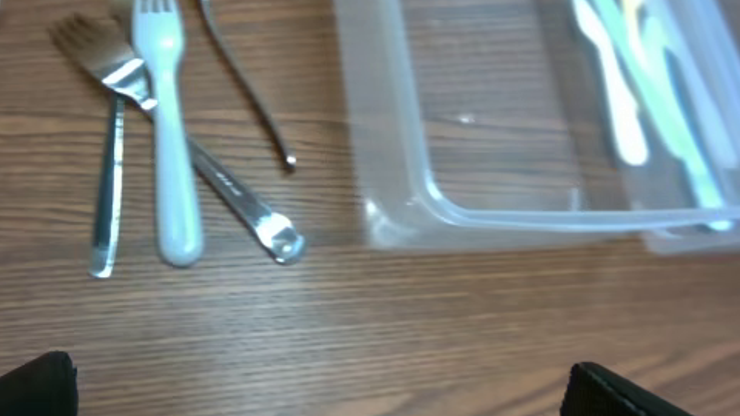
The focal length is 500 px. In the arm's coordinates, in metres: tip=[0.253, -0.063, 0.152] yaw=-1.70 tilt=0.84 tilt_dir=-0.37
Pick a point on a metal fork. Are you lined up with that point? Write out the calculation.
Metal fork: pixel (90, 42)
Spot straight below the gripper: (232, 378)
Gap right in the picture: about -0.090 m
Gap up in the picture: about 0.168 m
Picture right, in the arm's axes = (cos(yaw), sin(yaw)) = (cos(-1.70), sin(-1.70)) = (-0.129, -0.992)
Picture up, in the arm's axes = (-sin(yaw), cos(yaw)) = (0.992, -0.129)
Move = gap right * picture right + gap up * picture up = -0.090 * (-0.129, -0.992) + 0.168 * (0.992, -0.129) = (0.178, 0.068) m
Target = tip + move = (0.253, -0.063) + (0.178, 0.068) = (0.431, 0.005) m
Distance to move = sqrt(0.178^2 + 0.068^2) = 0.191 m
Lined up (within 0.02 m)? 0.191 >= 0.02, so no
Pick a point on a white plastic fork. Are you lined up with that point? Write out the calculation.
White plastic fork: pixel (158, 23)
Spot straight below the gripper: (232, 378)
Gap right in the picture: about -0.056 m
Gap up in the picture: about 0.179 m
Picture right, in the arm's axes = (cos(yaw), sin(yaw)) = (cos(-1.70), sin(-1.70)) = (-0.129, -0.992)
Picture up, in the arm's axes = (-sin(yaw), cos(yaw)) = (0.992, -0.129)
Move = gap right * picture right + gap up * picture up = -0.056 * (-0.129, -0.992) + 0.179 * (0.992, -0.129) = (0.185, 0.032) m
Target = tip + move = (0.253, -0.063) + (0.185, 0.032) = (0.438, -0.031) m
Distance to move = sqrt(0.185^2 + 0.032^2) = 0.188 m
Lined up (within 0.02 m)? 0.188 >= 0.02, so no
